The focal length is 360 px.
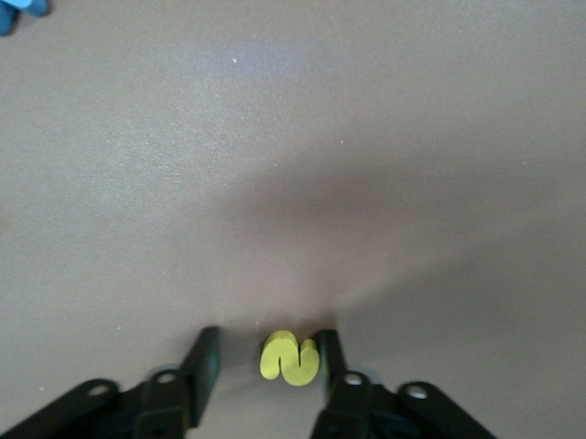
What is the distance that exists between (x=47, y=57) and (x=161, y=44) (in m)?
0.046

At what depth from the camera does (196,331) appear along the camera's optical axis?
15.5cm

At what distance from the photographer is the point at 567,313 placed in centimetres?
15.2

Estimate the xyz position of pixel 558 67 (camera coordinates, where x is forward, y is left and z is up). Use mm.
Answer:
(138, -103, 60)

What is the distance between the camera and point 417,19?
0.136 meters

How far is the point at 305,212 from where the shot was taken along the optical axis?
147mm

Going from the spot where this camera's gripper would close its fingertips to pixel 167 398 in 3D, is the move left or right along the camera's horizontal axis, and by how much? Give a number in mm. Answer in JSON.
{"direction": "left", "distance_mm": 28}

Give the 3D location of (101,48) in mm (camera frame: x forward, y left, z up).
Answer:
(139, 77, 68)

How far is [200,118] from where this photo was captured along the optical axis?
0.467 feet

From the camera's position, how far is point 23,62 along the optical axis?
0.140m

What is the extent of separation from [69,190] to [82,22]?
0.067 meters

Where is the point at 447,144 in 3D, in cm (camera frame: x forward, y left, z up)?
(14.2, -6.1, 3.1)

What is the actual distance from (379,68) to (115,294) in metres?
0.145

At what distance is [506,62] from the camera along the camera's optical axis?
0.138 metres

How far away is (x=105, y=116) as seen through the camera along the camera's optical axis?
143mm

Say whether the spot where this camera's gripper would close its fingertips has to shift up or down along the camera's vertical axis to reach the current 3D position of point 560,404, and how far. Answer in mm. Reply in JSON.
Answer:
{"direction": "down", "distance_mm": 23}

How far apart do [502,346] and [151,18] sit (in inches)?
7.87

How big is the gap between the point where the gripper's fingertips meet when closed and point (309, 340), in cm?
2.1

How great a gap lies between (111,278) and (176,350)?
0.042m

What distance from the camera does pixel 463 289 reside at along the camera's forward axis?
15.1 centimetres

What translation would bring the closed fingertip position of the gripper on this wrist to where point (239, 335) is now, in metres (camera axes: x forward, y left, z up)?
(-0.009, 0.014, 0.010)

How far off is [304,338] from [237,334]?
0.096 ft
